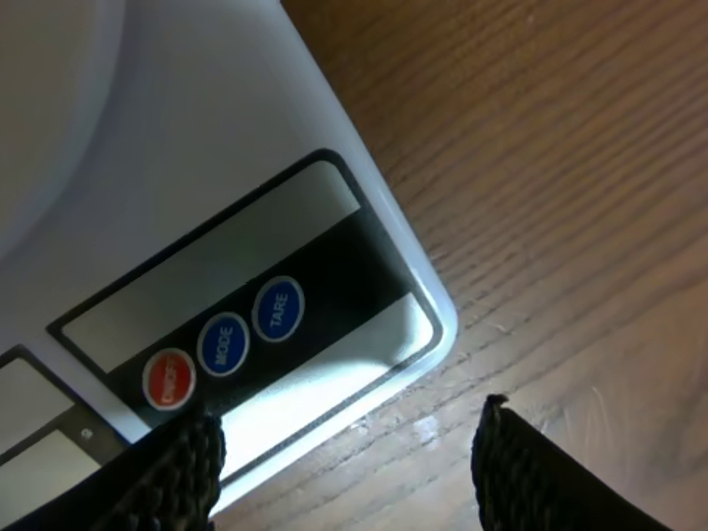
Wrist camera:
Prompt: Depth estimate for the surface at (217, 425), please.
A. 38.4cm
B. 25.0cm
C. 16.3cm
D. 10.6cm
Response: D

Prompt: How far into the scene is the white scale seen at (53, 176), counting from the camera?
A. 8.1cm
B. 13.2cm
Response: A

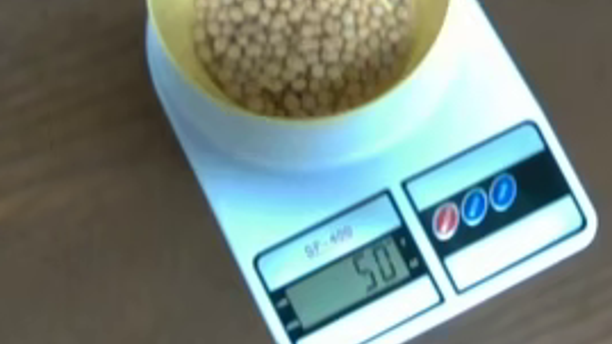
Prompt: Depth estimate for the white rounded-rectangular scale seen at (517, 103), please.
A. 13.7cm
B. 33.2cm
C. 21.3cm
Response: B

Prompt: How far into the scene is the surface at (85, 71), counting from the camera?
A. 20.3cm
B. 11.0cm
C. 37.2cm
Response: C

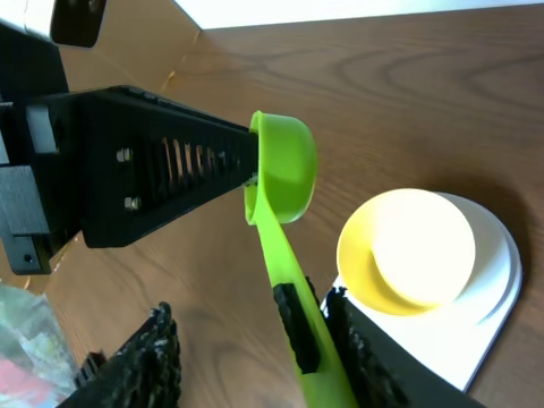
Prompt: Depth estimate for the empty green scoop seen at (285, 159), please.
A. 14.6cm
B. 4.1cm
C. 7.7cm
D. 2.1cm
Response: A

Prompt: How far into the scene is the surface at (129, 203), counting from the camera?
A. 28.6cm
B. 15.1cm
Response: B

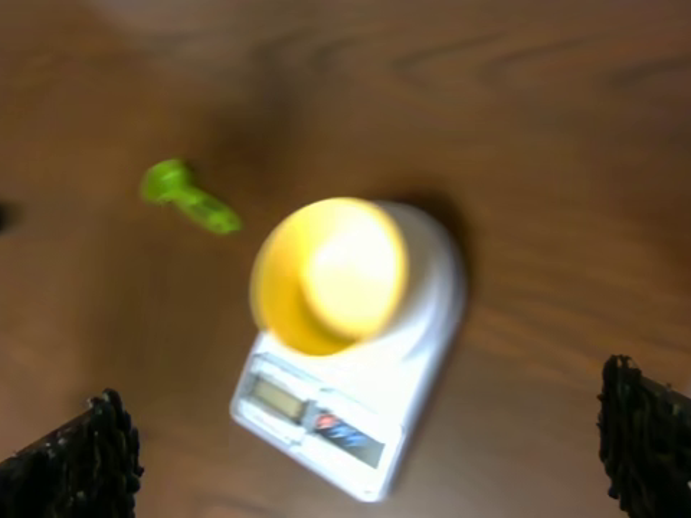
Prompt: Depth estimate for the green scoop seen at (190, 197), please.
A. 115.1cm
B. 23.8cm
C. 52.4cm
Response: C

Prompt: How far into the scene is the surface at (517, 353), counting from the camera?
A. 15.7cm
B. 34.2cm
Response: B

